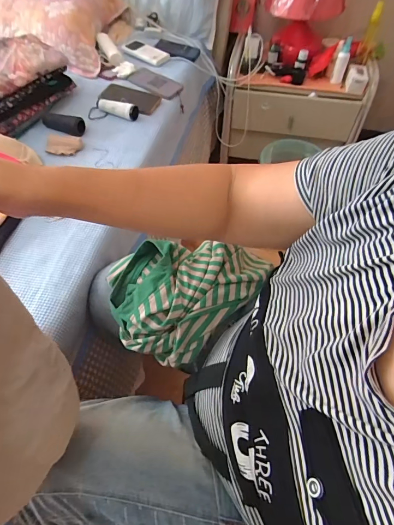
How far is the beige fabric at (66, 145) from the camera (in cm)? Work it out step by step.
Edges: (46, 143), (83, 148)
Actual size ~ 8.5 cm
Size in pixels = sqrt((83 - 46)**2 + (148 - 143)**2) = 37 px
Focal length ~ 320 px
Depth = focal length * actual size / size in pixels = 320 * 8.5 / 37 = 73.5 cm
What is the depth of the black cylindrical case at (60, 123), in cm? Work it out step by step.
Edges: (41, 121), (85, 128)
Actual size ~ 10.9 cm
Size in pixels = sqrt((85 - 41)**2 + (128 - 121)**2) = 45 px
Depth = focal length * actual size / size in pixels = 320 * 10.9 / 45 = 77.5 cm
